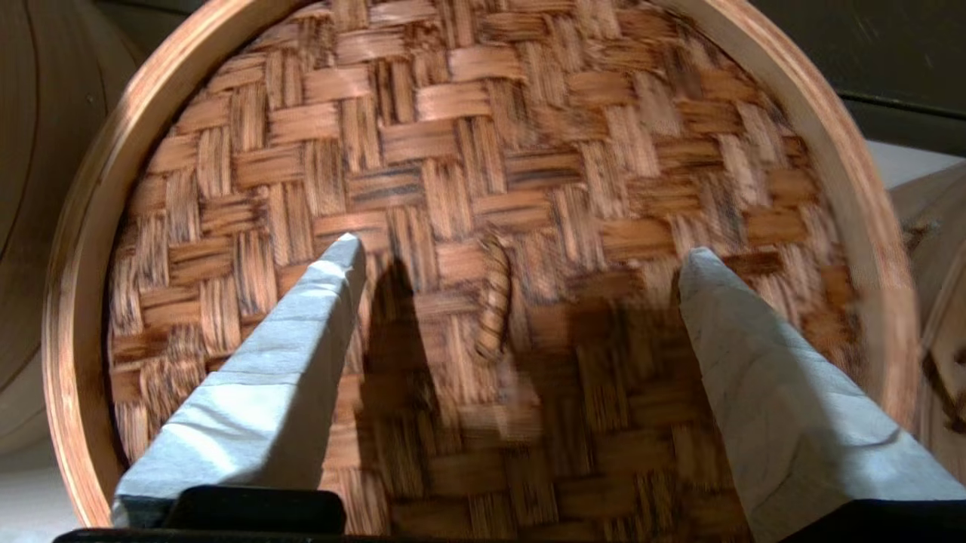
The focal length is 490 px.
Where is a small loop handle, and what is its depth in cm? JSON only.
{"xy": [494, 302], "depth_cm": 15.2}
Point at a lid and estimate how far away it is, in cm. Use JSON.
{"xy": [483, 113], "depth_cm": 16.3}
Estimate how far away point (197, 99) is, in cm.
17.4
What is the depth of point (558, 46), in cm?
17.0
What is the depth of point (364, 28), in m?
0.173
